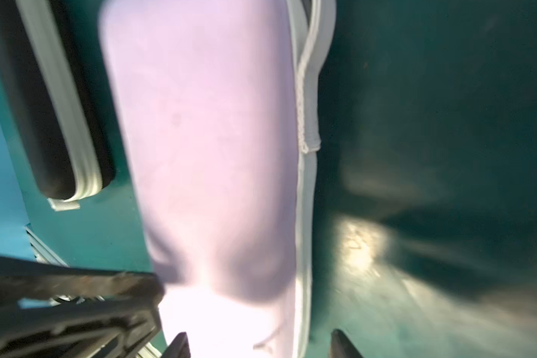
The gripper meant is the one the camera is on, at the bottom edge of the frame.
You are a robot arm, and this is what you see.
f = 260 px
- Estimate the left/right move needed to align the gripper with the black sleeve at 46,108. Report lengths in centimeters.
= left: 16.6
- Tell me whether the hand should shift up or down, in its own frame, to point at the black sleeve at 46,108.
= up
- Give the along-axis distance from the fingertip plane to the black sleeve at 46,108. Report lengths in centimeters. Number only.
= 15.0
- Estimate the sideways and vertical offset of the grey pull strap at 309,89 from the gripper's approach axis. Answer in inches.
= right: 0.8, up: 3.2
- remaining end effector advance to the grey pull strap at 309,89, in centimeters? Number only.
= 4.3
